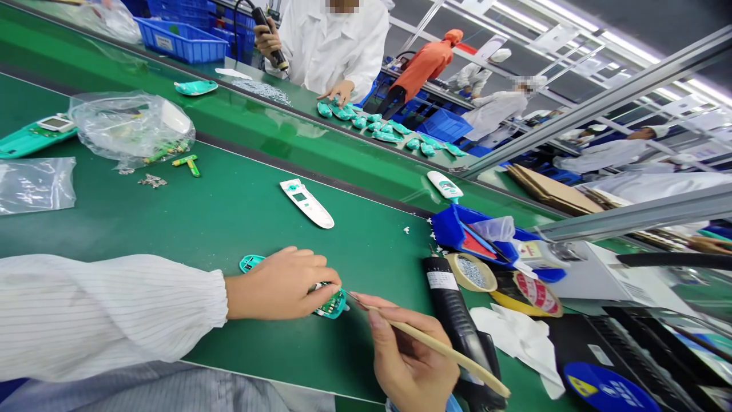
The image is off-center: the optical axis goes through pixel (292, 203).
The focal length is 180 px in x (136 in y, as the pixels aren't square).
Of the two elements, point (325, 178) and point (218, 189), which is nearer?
point (218, 189)

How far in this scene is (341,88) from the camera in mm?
630

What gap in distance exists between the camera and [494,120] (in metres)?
2.60

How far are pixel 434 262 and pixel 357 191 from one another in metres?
0.21

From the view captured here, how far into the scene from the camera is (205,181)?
0.29 m

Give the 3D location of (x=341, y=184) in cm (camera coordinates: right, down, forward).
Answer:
(10.5, -5.4, 38.3)

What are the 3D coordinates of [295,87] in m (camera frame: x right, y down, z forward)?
(0.015, -0.719, 0.836)

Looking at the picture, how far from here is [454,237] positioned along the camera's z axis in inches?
12.59

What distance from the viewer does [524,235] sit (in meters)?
0.38

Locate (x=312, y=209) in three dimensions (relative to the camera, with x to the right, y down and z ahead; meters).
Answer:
(0.035, 0.012, 0.308)

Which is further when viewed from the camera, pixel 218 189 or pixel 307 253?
pixel 218 189

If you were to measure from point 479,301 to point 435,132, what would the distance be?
330.9 cm

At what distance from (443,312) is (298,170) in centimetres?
37.3

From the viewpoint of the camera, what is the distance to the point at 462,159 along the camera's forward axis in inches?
31.28

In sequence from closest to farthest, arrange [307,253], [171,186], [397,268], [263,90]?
[307,253] → [171,186] → [397,268] → [263,90]

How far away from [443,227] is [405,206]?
8.4 cm

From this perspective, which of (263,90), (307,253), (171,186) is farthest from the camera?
(263,90)

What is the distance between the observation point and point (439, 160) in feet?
2.49

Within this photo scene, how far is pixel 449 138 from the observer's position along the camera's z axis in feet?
8.52

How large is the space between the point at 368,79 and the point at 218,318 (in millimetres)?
1096

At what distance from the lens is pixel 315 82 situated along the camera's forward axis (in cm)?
83.6

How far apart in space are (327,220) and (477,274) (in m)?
0.31

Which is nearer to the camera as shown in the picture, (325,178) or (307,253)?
(307,253)
